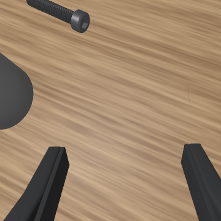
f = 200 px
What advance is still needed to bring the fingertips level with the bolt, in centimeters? 13.6cm.
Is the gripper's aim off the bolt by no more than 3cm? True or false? False.
